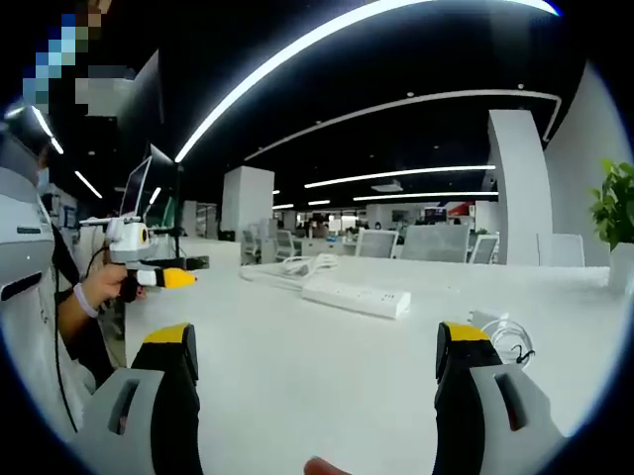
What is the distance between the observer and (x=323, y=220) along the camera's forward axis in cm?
512.3

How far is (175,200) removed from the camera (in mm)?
1434

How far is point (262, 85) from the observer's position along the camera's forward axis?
223.1 cm

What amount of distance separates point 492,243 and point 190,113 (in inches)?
171.42

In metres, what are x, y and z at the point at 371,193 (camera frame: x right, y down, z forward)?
(1.431, -1.117, 5.198)

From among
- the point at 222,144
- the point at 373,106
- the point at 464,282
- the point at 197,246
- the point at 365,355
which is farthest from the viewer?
the point at 222,144

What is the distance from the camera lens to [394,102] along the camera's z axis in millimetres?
2273

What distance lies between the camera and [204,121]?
2550 mm

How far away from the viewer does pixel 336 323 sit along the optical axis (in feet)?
0.990

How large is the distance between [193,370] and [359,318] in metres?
0.287

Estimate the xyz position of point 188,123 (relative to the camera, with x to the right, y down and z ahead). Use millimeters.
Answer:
(-2286, -2036, 2831)

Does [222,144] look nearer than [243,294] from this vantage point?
No

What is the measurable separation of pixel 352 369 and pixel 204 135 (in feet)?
13.304

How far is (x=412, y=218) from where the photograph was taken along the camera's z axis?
16.293 feet

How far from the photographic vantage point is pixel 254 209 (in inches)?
196.56

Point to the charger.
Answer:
[488, 322]

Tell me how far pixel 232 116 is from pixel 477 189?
19.009 feet

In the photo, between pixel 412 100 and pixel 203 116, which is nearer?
pixel 412 100
